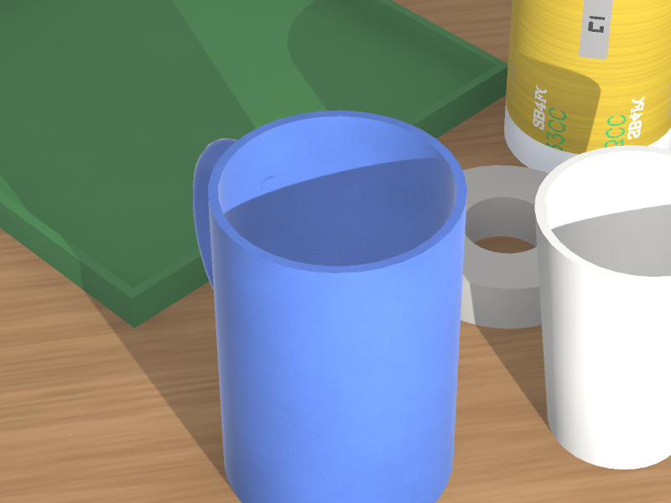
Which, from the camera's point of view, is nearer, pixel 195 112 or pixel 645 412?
pixel 645 412

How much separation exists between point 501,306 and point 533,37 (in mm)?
108

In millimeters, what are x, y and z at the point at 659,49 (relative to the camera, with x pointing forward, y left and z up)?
(721, -120, 75)

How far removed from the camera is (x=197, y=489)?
0.637 m

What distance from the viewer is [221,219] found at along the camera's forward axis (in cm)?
56.4

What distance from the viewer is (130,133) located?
0.778 m

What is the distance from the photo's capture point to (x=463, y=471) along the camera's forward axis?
643 millimetres

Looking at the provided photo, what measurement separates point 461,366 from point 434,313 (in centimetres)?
11.1

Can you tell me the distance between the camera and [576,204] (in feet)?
2.064

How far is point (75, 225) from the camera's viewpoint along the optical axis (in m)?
0.735

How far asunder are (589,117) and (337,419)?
205 millimetres

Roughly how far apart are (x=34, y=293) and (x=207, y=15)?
0.604 ft

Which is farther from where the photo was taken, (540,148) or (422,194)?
(540,148)

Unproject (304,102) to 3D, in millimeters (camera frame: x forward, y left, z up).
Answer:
(793, 13, 61)

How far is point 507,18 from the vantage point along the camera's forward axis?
84.4 cm

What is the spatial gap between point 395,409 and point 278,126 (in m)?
0.094

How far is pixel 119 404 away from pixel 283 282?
13.6 centimetres

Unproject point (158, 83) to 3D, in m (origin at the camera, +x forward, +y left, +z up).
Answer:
(0.804, 0.073, 0.069)

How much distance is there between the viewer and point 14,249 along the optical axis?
2.392ft

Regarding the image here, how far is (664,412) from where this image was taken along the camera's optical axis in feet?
2.048
